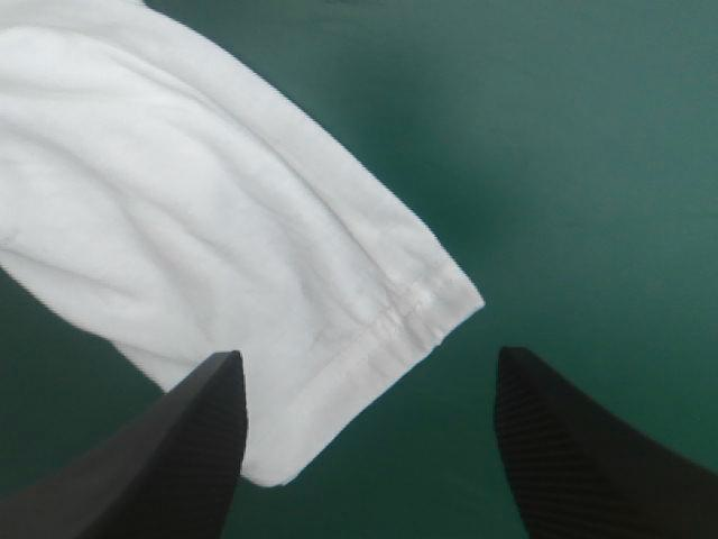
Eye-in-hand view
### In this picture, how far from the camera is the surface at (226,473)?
4.2 in.

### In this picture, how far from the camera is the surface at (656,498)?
2.6 in.

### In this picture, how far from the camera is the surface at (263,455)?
7.4 in.

